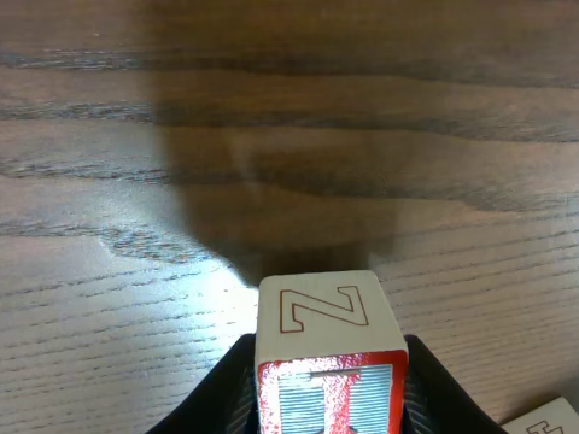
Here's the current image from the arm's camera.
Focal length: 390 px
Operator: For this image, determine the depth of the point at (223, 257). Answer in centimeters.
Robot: ~10.4 centimeters
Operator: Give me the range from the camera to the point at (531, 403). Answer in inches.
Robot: ~5.9 inches
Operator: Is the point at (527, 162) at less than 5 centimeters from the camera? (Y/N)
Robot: N
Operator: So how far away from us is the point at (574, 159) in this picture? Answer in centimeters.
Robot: ~10.0 centimeters
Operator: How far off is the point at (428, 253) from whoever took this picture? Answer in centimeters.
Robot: ~11.0 centimeters
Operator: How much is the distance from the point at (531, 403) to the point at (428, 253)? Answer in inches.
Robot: ~3.8 inches
